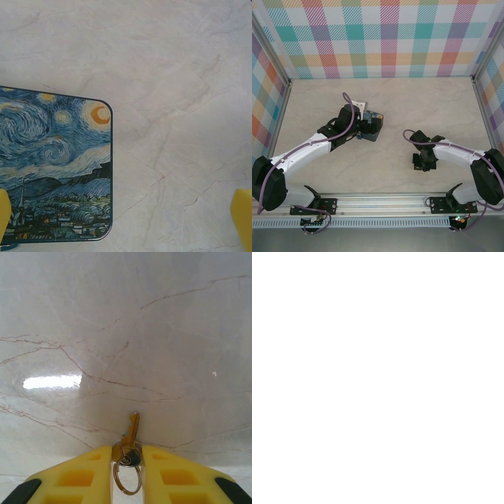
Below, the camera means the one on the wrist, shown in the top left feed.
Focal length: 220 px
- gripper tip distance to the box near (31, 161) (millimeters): 117
